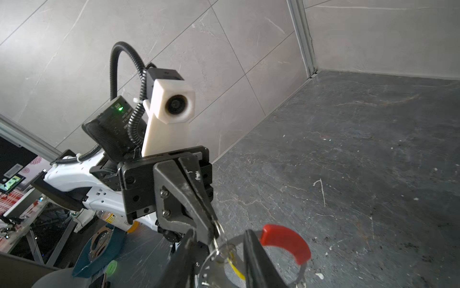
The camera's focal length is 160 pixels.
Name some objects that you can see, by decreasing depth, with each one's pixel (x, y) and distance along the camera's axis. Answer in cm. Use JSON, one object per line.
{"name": "blue plastic basket", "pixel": [83, 268], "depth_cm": 65.6}
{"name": "green round lid", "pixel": [111, 267], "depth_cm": 64.7}

